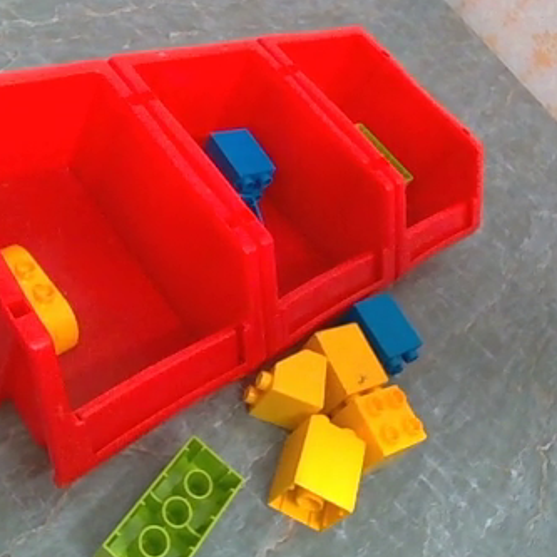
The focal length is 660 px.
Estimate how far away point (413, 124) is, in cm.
50.7
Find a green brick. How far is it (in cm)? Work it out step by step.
Location: (163, 531)
Edge pixels: (141, 499), (200, 546)
Span in the image = √((200 − 141)² + (546 − 499)²) = 75 px
Actual span ≈ 3.2 cm
Distance from the camera = focal length × actual span / span in the image = 660 × 3.2 / 75 = 28.2 cm
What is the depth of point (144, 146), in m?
0.344
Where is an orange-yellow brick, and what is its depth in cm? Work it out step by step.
Location: (378, 413)
Edge pixels: (361, 394), (396, 455)
Span in the image = √((396 − 361)² + (455 − 394)²) = 70 px
Actual span ≈ 3.4 cm
Distance from the camera = focal length × actual span / span in the image = 660 × 3.4 / 70 = 32.1 cm
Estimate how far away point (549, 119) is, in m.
0.769
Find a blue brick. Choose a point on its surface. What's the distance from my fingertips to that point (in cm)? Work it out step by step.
Where the fingertips would meet: at (269, 465), depth ≈ 9.4 cm
Blue brick: at (390, 333), depth ≈ 38.7 cm
Ahead = object depth − fingertip depth = 38.7 − 9.4 = 29.3 cm
Right of the fingertips ≈ 7.5 cm
Down from the fingertips ≈ 3.1 cm
Straight-line distance = √(ahead² + right² + down²) = √(29.3² + 7.5² + 3.1²) = 30.4 cm
